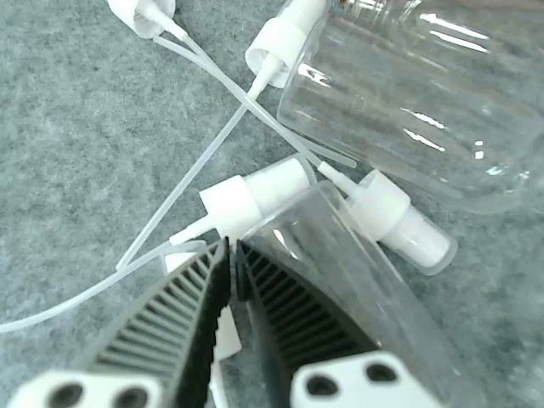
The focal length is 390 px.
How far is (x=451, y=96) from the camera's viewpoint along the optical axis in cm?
13.4

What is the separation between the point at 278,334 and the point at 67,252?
90mm

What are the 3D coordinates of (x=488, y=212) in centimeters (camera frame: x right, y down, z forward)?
(8.1, 0.4, 14.0)

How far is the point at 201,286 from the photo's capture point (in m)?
0.106

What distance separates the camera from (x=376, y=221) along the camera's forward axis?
0.131 metres

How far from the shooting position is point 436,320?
139mm

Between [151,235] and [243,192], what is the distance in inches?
1.48

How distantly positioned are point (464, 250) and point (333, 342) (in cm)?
8.0

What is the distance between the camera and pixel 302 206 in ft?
0.431

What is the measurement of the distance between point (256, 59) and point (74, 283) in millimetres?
104

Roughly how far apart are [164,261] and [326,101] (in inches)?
3.19

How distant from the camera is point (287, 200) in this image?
134 millimetres

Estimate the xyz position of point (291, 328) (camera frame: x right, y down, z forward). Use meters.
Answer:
(0.006, 0.029, 0.090)

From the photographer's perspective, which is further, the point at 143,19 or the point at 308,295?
the point at 143,19

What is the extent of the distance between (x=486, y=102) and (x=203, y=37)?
4.23 inches

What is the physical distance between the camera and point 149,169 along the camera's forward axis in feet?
0.471

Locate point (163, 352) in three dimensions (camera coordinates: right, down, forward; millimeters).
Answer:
(-22, 32, 83)

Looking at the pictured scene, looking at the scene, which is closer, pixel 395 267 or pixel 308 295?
pixel 308 295

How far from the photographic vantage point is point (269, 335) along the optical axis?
0.088 m

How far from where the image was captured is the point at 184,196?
5.60 inches
